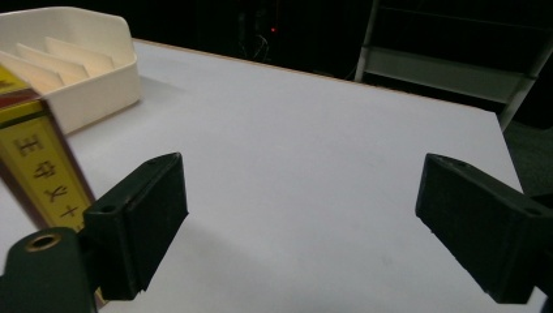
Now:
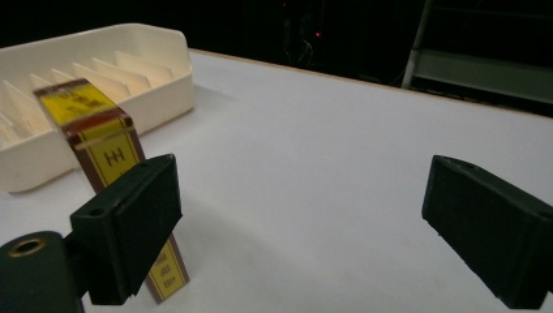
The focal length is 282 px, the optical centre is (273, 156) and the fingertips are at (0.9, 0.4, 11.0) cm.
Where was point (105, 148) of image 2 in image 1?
[16, 135]
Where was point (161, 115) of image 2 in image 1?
[102, 107]
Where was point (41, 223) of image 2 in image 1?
out of view
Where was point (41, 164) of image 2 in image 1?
out of view
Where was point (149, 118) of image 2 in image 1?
[88, 110]
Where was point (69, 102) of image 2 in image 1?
out of view
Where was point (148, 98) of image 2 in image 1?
[85, 88]
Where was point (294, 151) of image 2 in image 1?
[249, 144]
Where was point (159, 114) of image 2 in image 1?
[101, 106]
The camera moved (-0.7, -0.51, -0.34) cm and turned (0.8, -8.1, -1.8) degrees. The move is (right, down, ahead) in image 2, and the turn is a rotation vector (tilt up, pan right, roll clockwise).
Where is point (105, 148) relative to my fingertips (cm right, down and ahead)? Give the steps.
Match in image 1: (16, 135)
Lens distortion: small
With the camera's turn undone = (16, 135) rotated by (-0.8, 8.1, 1.8) degrees = (82, 134)
Shift in x = 82 - 105 = -23 px
Pixels from centre = 82 - 273 = -191 px
Depth = (focal length · move right - pixels from centre · move ahead) / shift = (282 · (-0.7) - (-191) · (-0.34)) / (-23) = (-197.4 - 64.94) / (-23) = -262.34 / (-23) = 11.4 cm
Right of the camera = (x - centre x) · depth / focal length = (105 - 273) · 11.4 / 282 = -6.8 cm
Down from the camera = (y - centre y) · depth / focal length = (148 - 156) · 11.4 / 282 = -0.3 cm
From the fingertips = (right, down, depth) - fingertips = (-6.8, -0.3, 11.4) - (0.9, 0.4, 11.0) = (-7.7, -0.7, 0.4) cm
Between the fingers? no
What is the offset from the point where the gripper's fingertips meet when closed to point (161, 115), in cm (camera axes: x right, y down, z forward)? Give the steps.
Match in image 1: (102, 107)
Lens distortion: small
With the camera's turn undone = (102, 107) rotated by (-0.8, 8.1, 1.8) degrees = (154, 110)
Shift in x = 154 - 161 = -7 px, too small to triangulate
Estimated depth ≈ 31.8 cm
Right of the camera = (x - centre x) · depth / focal length = (161 - 273) · 31.8 / 282 = -12.6 cm
Down from the camera = (y - centre y) · depth / focal length = (115 - 156) · 31.8 / 282 = -4.6 cm
From the fingertips = (right, down, depth) - fingertips = (-12.6, -4.6, 31.8) - (0.9, 0.4, 11.0) = (-13.5, -5.0, 20.8) cm
Between the fingers? no
